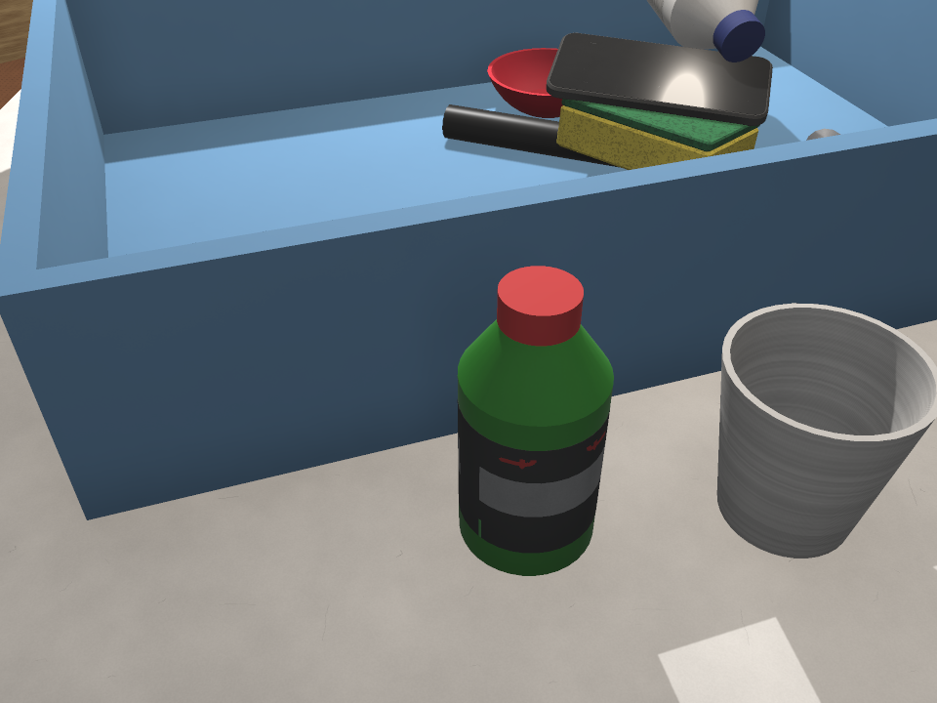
lens-to-bottle seen at (532, 427) distance: 31.0 centimetres.
distance from camera to the phone seen at (661, 79): 57.3 centimetres.
distance the bottle seen at (532, 427) to the cup seen at (825, 388): 15.3 centimetres.
depth reading for pixel (895, 270): 46.0 centimetres.
depth separation the cup seen at (825, 388) to pixel (173, 76): 27.6 centimetres.
pixel (164, 1) camera depth: 62.8 centimetres.
